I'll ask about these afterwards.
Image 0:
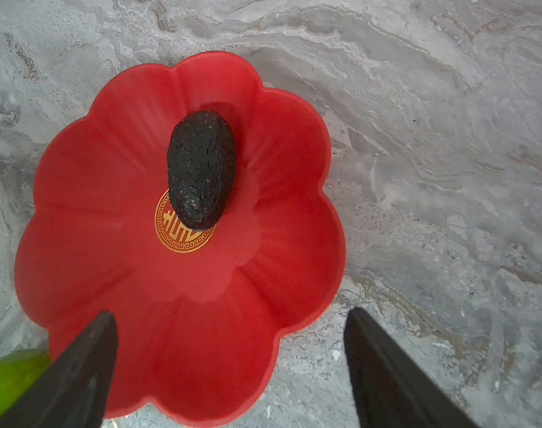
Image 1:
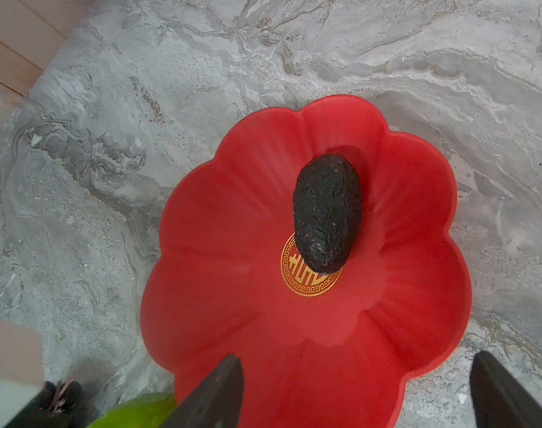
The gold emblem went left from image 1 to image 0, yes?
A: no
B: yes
B
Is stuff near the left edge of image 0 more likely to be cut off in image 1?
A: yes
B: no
B
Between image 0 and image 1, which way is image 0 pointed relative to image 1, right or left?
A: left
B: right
B
